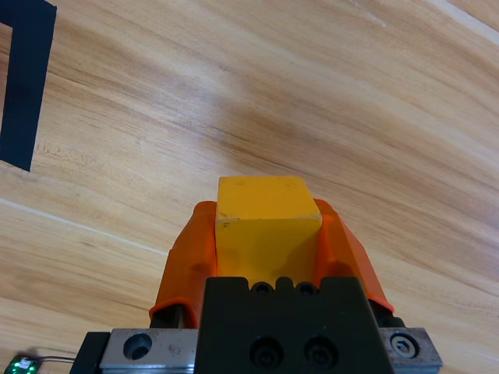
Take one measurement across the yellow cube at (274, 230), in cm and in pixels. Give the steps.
Real size: about 4.0 cm
Edge pixels: (216, 232), (318, 230)
Size in the image = sqrt((318 - 216)^2 + (232 - 230)^2) = 102 px
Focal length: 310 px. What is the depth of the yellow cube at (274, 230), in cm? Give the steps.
Distance = focal length * real size / size in the image = 310 * 4.0 / 102 = 12.2 cm
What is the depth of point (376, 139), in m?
0.200
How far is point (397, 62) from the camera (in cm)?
18.0
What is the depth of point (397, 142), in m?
0.201
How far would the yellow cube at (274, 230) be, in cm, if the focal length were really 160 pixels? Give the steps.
Distance = focal length * real size / size in the image = 160 * 4.0 / 102 = 6.3 cm
